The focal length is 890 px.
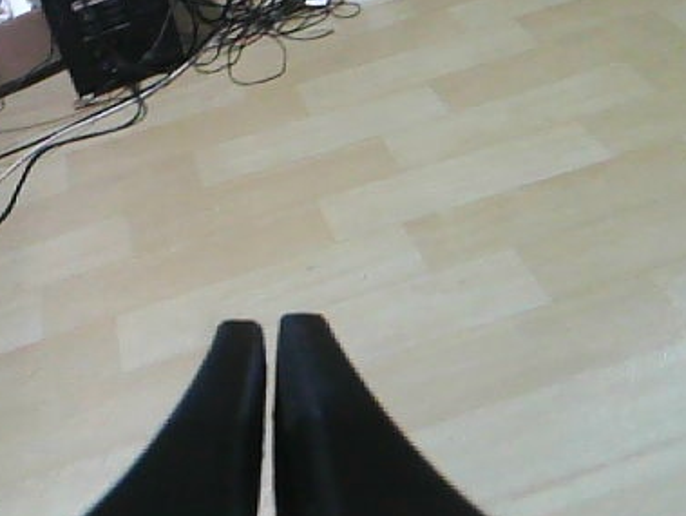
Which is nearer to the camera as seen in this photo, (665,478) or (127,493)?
(127,493)

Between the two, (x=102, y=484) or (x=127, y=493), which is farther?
(x=102, y=484)

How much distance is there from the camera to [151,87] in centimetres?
190.1

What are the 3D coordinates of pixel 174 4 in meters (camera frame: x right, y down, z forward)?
(-0.392, -0.591, 2.019)

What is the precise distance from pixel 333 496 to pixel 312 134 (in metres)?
1.633

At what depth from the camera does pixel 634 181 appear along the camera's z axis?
1.471m

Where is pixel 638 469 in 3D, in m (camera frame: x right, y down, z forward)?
(0.341, 0.243, 1.116)

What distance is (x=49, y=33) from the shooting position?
6.406 feet

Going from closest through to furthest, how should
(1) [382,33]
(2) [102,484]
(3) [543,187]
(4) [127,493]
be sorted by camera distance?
1. (4) [127,493]
2. (2) [102,484]
3. (3) [543,187]
4. (1) [382,33]

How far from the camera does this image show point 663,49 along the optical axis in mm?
1725

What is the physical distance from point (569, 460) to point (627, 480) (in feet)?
0.216

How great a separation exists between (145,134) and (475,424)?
93.3cm

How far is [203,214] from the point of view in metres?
1.568

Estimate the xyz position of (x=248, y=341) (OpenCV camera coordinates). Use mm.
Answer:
(-12, 10, 112)

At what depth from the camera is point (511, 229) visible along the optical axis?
1.433m

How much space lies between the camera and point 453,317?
131.8cm

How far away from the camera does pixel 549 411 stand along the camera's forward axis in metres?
1.186

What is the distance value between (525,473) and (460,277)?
0.333m

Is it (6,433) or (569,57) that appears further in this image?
(569,57)

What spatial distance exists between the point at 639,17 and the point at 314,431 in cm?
189.7

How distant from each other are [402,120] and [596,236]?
451mm

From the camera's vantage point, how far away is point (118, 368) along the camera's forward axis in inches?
52.60

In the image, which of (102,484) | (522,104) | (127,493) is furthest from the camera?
(522,104)
